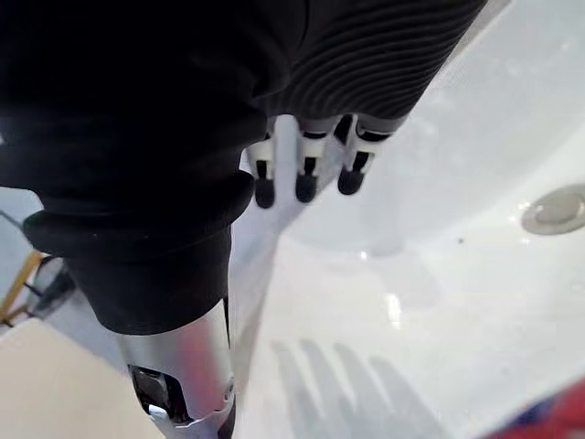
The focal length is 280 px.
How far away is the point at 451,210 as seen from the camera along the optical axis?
0.947 ft

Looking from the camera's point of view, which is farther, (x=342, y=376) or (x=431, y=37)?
(x=342, y=376)

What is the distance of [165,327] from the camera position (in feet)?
0.198

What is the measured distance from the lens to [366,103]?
0.086 meters

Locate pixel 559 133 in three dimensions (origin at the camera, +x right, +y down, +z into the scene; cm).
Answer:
(25.3, -8.7, 24.6)

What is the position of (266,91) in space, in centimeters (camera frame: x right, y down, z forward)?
(-0.3, -2.8, 5.6)

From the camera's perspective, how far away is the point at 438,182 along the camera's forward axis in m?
0.288

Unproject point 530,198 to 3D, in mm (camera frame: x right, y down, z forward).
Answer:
(231, -29, 255)

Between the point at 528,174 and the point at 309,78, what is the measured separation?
293 mm

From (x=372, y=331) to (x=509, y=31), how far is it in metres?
0.303

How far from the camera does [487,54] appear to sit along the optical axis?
0.255 m

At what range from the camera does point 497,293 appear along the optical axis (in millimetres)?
221

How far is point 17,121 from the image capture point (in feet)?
0.134

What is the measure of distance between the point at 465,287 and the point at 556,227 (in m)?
0.083

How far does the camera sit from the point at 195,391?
0.070 meters

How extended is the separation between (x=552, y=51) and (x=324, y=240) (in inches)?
10.78

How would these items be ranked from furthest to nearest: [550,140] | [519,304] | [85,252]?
[550,140], [519,304], [85,252]

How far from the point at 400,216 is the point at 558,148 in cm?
14.7

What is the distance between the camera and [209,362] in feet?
0.231

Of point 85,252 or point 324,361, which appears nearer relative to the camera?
point 85,252

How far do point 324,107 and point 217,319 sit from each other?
0.227 ft

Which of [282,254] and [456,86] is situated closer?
[456,86]

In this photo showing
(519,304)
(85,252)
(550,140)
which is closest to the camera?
(85,252)
